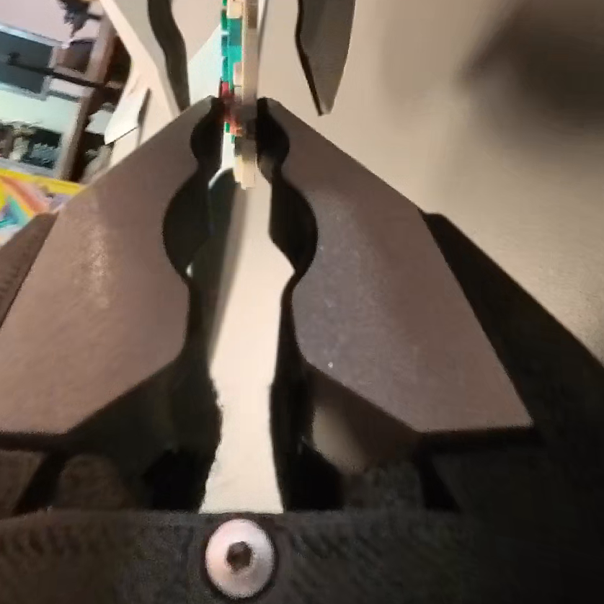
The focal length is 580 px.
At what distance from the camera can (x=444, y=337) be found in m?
0.081

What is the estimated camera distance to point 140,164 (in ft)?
0.333

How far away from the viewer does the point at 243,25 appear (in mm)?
109

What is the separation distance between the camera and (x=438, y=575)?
0.058m

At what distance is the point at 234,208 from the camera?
0.937 feet

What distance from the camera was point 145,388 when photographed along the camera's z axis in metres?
0.071

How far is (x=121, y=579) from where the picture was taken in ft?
0.179

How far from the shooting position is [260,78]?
0.283m

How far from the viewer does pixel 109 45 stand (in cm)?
224.6
